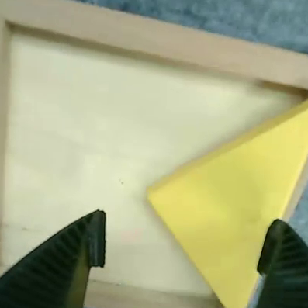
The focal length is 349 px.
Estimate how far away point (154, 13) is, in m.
0.114
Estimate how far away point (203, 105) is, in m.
0.122
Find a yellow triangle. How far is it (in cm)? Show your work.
Location: (244, 202)
Opposite edges: (180, 167), (285, 210)
Apparent size = √((285 − 180)² + (210 − 167)²) = 113 px
Real size ≈ 4.3 cm
Distance from the camera = focal length × real size / apparent size = 349 × 4.3 / 113 = 13.3 cm
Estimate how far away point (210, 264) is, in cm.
14.3
